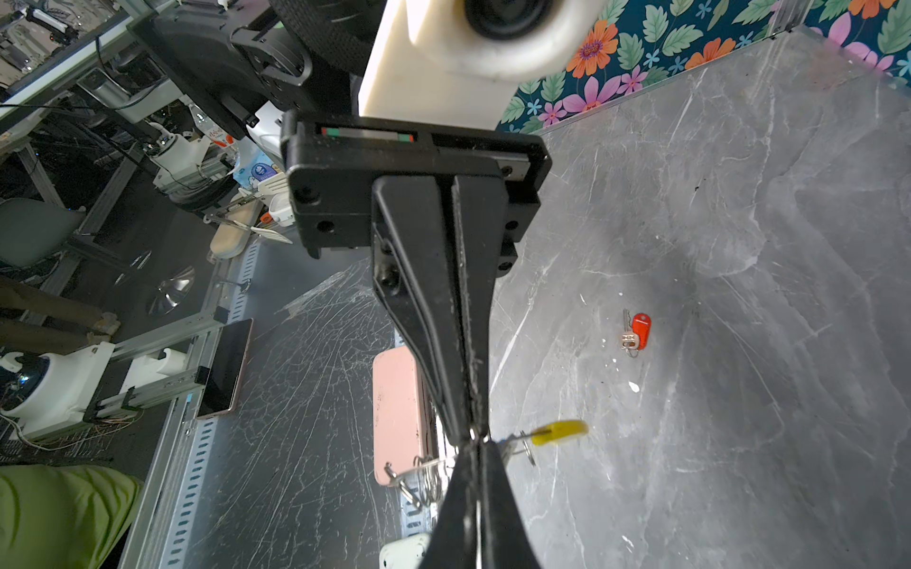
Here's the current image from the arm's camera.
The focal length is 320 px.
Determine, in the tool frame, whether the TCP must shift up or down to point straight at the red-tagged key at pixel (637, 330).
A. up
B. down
B
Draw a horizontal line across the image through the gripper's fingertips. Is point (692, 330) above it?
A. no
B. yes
B
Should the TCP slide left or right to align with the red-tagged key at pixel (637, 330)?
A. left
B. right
B
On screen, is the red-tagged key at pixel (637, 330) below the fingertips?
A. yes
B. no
B
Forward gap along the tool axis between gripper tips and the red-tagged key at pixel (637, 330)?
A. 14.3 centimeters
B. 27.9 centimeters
B
